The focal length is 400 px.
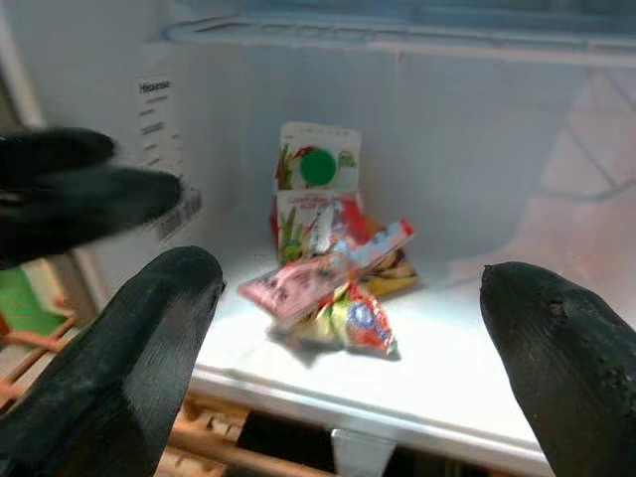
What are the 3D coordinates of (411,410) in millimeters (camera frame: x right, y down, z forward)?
(57, 109, 245)

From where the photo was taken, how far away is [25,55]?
18.3 centimetres

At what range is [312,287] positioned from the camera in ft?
0.86

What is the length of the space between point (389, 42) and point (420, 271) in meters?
0.19

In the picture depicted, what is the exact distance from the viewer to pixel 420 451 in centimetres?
25.3

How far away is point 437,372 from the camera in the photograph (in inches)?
10.49

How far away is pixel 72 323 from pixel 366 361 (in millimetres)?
242

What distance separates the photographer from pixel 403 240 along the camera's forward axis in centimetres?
28.0

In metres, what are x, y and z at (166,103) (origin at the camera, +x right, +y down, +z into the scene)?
(-0.105, -0.089, 0.278)

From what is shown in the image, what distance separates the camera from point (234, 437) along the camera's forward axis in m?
0.27

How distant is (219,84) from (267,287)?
17.9 centimetres

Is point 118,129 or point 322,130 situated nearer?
point 118,129

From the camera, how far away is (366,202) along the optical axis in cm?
36.5

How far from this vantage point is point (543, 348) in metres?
0.07

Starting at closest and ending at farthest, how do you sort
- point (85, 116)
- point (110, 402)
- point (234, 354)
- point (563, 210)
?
point (110, 402)
point (85, 116)
point (234, 354)
point (563, 210)

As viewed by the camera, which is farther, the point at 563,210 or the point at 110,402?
the point at 563,210

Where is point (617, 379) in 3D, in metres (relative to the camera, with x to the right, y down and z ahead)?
(0.044, 0.021, 0.059)

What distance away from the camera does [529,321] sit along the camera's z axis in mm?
79

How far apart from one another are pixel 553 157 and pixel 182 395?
34.4 cm

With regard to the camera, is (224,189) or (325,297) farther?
(224,189)

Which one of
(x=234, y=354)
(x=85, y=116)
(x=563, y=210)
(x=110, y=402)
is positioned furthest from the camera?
(x=563, y=210)

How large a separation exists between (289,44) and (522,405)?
22.0cm

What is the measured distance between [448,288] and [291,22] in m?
0.24
